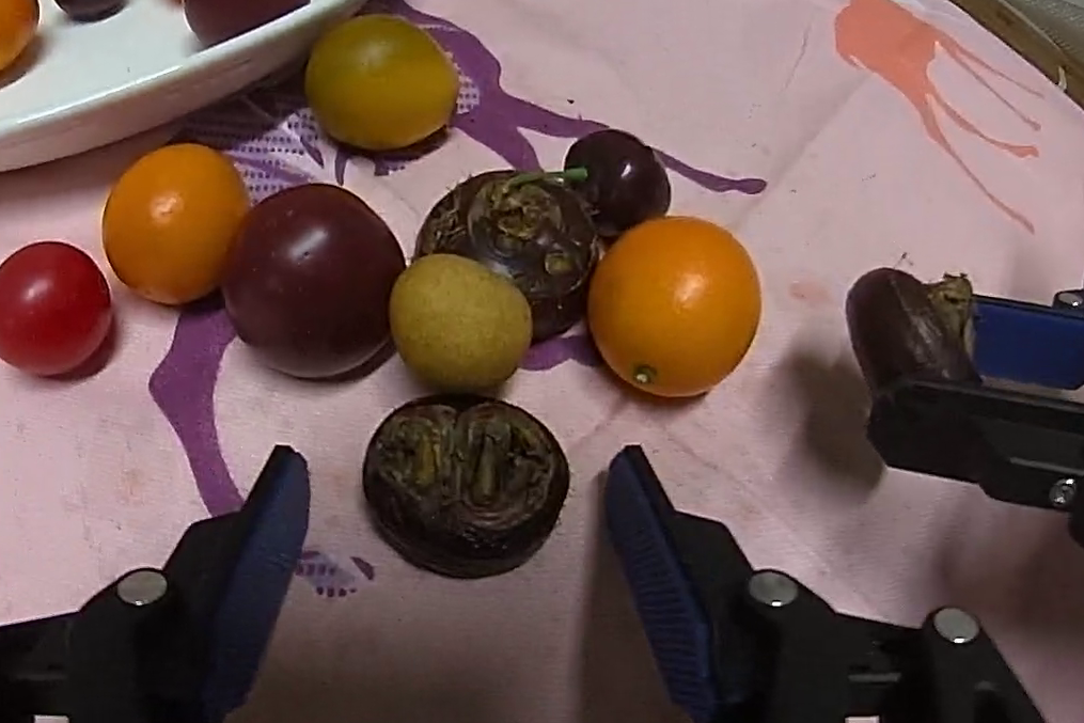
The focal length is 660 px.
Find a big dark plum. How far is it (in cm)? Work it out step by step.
Pixel: (314, 281)
Opposite edges: (295, 377), (328, 185)
Apparent span = √((328 − 295)² + (377 − 185)²) = 195 px
True span ≈ 3.8 cm
Depth = focal length × true span / apparent span = 660 × 3.8 / 195 = 12.9 cm
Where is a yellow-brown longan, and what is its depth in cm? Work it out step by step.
Pixel: (460, 324)
Opposite edges: (390, 323), (532, 323)
Apparent span = 532 − 390 = 142 px
True span ≈ 2.5 cm
Depth = focal length × true span / apparent span = 660 × 2.5 / 142 = 11.6 cm
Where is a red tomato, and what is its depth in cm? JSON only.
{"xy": [46, 308], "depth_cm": 11.7}
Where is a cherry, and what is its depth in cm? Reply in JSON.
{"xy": [615, 182], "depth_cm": 15.2}
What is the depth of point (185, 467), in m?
0.122
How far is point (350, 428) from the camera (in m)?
0.131
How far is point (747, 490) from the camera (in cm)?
12.7
